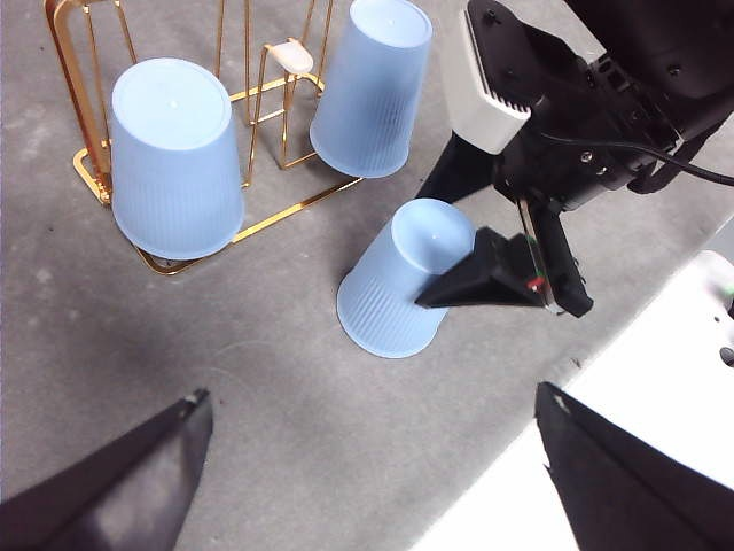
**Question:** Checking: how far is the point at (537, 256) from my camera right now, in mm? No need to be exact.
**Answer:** 266 mm

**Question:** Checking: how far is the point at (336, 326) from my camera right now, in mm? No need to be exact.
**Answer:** 393 mm

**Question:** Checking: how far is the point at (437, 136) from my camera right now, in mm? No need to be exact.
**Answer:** 520 mm

